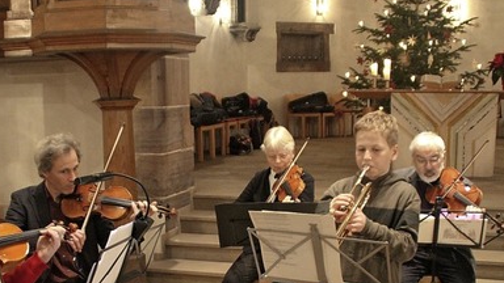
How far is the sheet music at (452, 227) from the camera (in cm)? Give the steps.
Edge pixels: (418, 226), (487, 230)
Physical size: about 36.8 cm
Size in pixels = sqrt((487 - 418)^2 + (230 - 226)^2) = 69 px
Focal length: about 710 px
Distance from the camera = focal length * physical size / size in pixels = 710 * 36.8 / 69 = 378.7 cm
